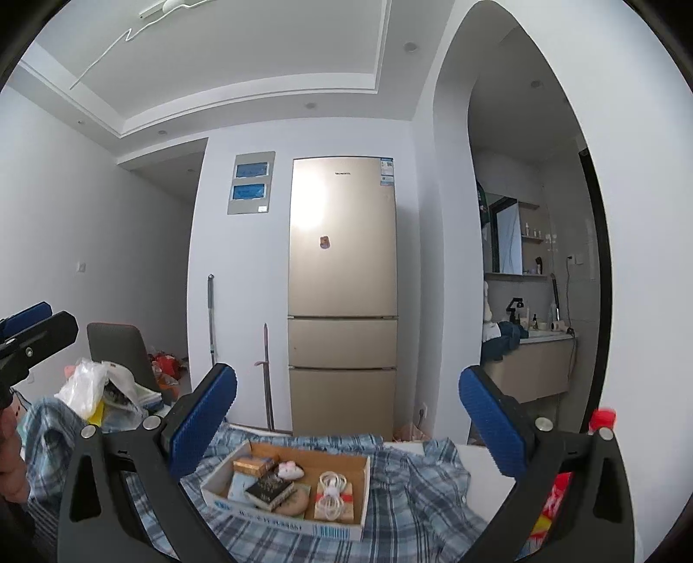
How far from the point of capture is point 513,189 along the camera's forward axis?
1751 mm

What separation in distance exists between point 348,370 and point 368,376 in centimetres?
9.7

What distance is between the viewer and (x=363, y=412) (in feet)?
3.976

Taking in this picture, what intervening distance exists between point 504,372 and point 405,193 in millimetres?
1344

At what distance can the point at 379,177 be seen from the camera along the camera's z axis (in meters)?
1.251

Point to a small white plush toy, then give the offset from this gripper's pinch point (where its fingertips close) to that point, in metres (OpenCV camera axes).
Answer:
(289, 468), offset (-0.098, 0.272, 0.246)

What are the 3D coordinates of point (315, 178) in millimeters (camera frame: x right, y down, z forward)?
(-152, -557, 1255)

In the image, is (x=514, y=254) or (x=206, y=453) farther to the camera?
(x=514, y=254)

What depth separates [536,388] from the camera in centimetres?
125.9

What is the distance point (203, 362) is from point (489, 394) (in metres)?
2.054

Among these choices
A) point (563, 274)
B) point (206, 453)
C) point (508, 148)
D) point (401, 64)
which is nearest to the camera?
point (206, 453)

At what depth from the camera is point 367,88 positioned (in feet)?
4.823

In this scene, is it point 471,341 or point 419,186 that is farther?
point 419,186

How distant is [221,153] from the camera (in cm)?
178.9

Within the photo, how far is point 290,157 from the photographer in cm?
178.1

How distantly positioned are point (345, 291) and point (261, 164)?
4.140 ft

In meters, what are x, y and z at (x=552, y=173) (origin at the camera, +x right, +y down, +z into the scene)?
(1.760, -0.992, 1.598)

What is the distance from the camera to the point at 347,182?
4.106ft
